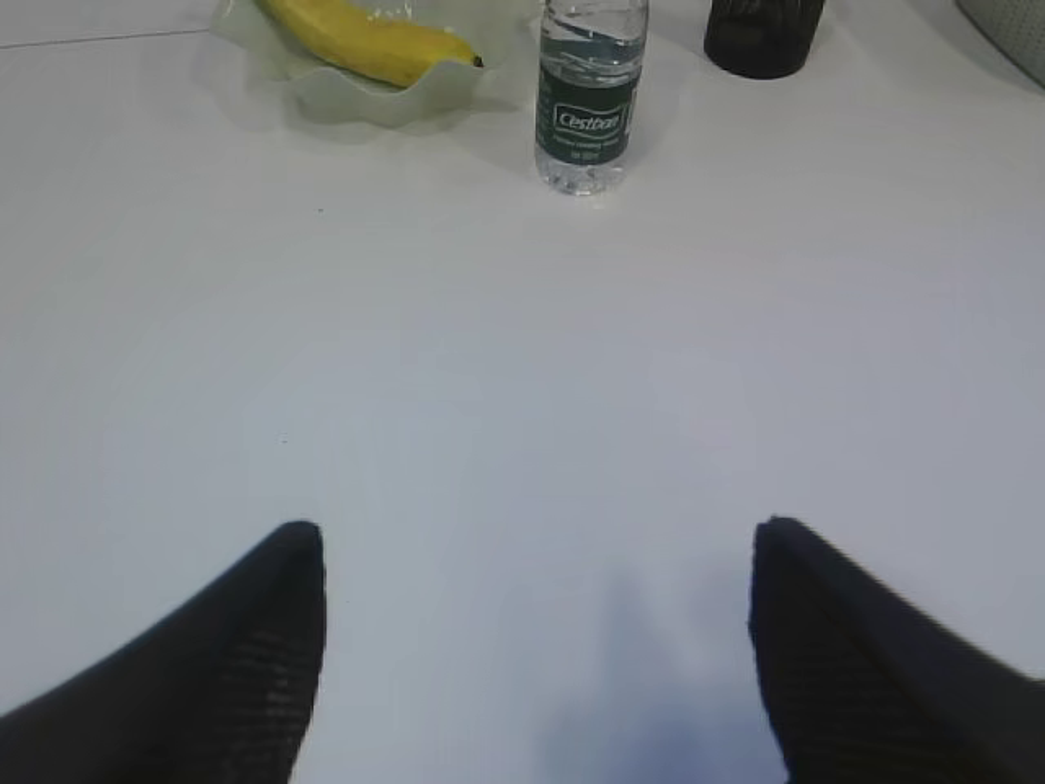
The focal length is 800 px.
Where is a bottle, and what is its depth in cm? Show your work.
Location: (593, 40)
Edges: (539, 93), (634, 98)
Size in pixels = sqrt((634 - 539)^2 + (98 - 93)^2) = 95 px
Physical size ≈ 5.5 cm
Distance from the camera = focal length * physical size / size in pixels = 800 * 5.5 / 95 = 46.3 cm
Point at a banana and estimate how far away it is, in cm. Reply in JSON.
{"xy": [386, 49], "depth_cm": 54.8}
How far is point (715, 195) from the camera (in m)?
0.518
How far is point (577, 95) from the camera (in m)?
0.457
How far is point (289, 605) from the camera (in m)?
0.104
